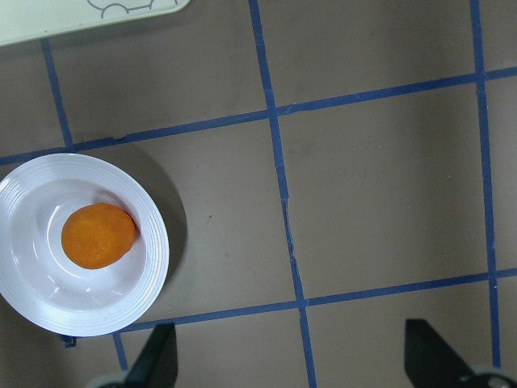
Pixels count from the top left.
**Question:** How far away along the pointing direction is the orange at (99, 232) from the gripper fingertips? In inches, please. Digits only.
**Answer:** 9.3

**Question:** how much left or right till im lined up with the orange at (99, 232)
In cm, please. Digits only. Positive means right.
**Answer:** -18.3

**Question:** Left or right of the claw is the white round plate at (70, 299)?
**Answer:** left

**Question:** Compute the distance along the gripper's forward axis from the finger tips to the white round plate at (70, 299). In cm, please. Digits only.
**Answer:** 29.8

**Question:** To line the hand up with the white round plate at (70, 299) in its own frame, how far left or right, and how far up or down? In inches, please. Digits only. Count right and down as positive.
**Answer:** [-9.8, 4.0]

